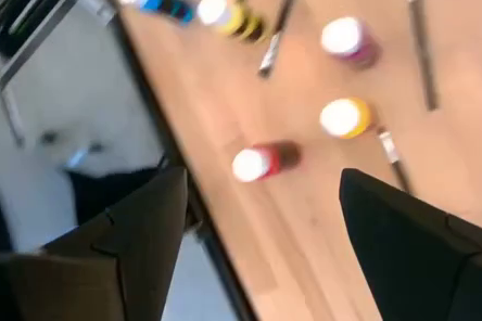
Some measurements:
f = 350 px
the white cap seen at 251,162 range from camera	314mm
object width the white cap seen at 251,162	33mm
